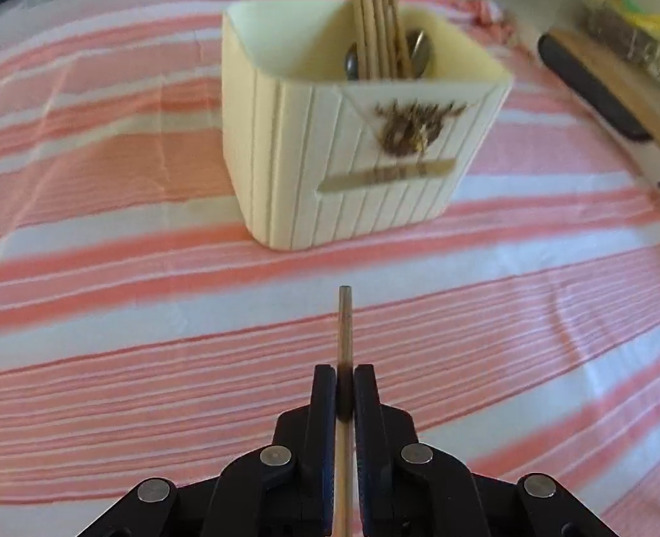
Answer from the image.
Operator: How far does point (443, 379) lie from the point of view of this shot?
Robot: 8.7 in.
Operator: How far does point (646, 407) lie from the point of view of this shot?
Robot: 8.9 in.
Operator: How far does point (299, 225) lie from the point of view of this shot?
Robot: 9.3 in.
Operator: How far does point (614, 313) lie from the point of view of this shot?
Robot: 10.7 in.
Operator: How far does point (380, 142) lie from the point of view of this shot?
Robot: 7.9 in.
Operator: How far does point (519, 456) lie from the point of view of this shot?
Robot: 7.8 in.
